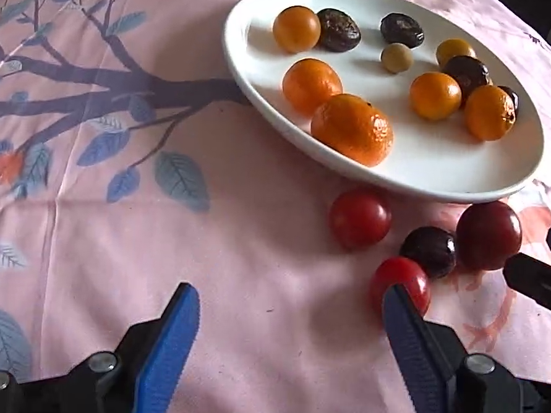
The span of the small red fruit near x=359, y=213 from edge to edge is 3.0 centimeters.
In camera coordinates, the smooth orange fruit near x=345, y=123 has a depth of 18.9 centimeters.
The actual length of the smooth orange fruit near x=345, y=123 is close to 4.4 centimeters.
